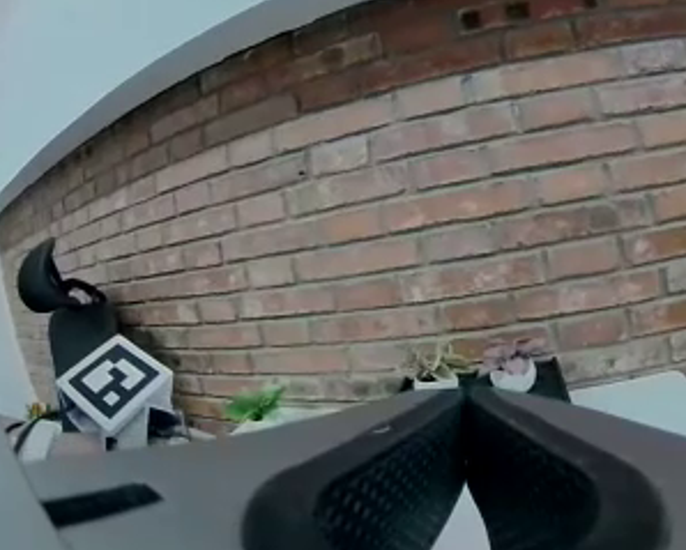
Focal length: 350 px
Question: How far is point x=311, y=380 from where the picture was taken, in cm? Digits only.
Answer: 71.4

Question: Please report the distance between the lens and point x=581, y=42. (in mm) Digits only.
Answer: 360

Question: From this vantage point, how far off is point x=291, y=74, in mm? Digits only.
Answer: 605

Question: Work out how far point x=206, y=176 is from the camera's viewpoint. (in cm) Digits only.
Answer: 74.4

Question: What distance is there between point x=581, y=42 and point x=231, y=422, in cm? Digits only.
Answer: 106.2

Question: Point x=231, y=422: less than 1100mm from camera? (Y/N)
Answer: Y

